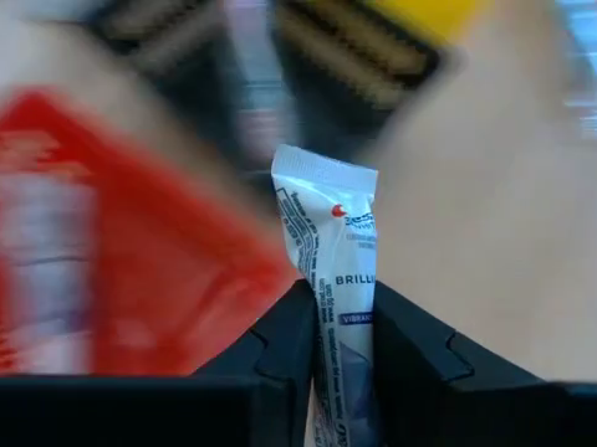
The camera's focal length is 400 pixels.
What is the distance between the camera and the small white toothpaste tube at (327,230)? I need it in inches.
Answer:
Around 3.7 in.
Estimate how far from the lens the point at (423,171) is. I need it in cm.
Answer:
Around 22.5 cm.
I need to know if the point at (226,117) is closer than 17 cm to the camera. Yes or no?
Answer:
No.
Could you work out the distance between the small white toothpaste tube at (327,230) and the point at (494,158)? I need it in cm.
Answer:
Around 17.3 cm.
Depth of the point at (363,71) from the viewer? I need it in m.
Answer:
Around 0.231 m.
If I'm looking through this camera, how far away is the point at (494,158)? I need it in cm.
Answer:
Around 22.7 cm.
